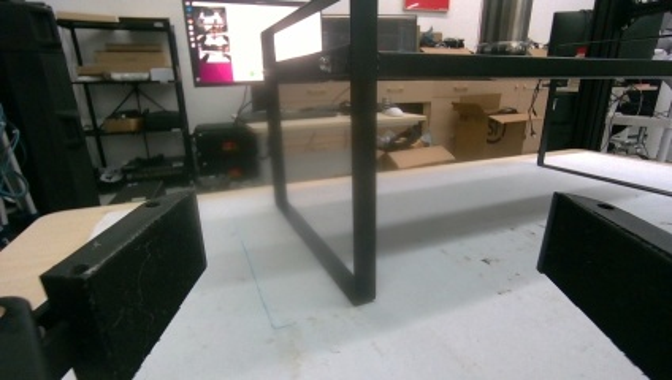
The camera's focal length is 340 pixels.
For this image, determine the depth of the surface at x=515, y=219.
13.5 inches
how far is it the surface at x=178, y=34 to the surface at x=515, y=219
120.5 inches
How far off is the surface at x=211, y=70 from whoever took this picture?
59.8 inches
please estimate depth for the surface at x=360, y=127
7.1 inches
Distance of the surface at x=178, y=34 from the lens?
107.4 inches
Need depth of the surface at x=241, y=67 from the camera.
61.5 inches
